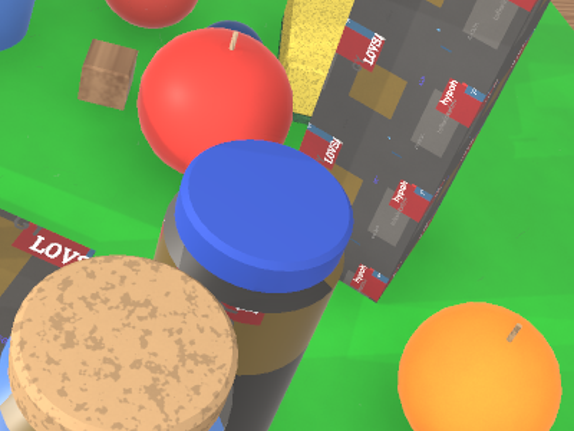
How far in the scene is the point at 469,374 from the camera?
1.292 ft

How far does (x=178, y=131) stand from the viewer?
1.533ft

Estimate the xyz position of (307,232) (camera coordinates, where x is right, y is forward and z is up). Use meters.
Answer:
(0.007, 0.305, -0.005)

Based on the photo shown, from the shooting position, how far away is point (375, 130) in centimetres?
42.5

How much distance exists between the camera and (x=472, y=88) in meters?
0.389

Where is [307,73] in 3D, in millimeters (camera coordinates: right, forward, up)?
(12, 539, 80)

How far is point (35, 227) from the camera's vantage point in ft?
1.460

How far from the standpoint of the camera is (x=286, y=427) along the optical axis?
42.4cm

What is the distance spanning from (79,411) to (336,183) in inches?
4.90

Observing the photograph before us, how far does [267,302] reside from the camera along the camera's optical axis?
304 millimetres

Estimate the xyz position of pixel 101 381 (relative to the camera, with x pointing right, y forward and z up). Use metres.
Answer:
(-0.047, 0.244, -0.042)

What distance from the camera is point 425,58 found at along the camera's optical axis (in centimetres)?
39.2

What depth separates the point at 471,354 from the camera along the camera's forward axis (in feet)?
1.304
